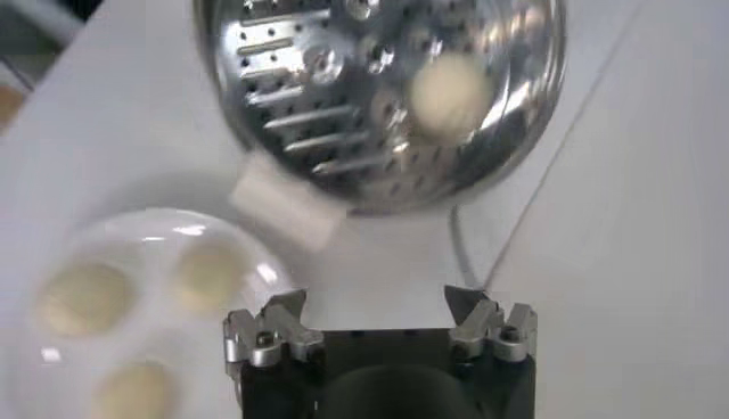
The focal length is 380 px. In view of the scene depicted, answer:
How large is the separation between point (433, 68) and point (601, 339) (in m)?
0.497

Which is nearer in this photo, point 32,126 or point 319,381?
point 319,381

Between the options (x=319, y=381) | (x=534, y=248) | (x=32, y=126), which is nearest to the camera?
(x=319, y=381)

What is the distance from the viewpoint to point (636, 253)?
1.915 ft

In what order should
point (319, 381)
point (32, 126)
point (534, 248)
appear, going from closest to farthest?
point (319, 381) < point (32, 126) < point (534, 248)

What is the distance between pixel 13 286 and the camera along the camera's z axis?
0.409 meters

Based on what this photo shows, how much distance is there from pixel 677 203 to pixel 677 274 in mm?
115

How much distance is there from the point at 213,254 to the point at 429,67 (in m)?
0.317

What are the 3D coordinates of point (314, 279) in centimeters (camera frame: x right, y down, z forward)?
(-6.8, 8.3, 48.0)

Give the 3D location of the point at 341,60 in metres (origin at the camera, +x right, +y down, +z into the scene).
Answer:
(-0.024, -0.133, 0.327)

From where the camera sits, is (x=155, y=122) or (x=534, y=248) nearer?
(x=155, y=122)

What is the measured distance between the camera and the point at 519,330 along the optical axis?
16.2 cm

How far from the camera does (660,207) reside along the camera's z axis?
23.38 inches

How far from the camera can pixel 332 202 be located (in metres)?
0.287

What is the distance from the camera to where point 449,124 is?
0.335 m

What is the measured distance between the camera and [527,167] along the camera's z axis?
544mm

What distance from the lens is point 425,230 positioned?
1.675ft

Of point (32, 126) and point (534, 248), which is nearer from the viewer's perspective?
point (32, 126)

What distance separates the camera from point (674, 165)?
60.0 centimetres

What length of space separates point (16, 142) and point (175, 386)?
1.059 ft

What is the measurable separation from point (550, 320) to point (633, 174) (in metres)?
0.263

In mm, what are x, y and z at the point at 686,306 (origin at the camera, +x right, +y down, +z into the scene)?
(513, 150, 605)

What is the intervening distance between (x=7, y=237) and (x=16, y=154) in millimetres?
91
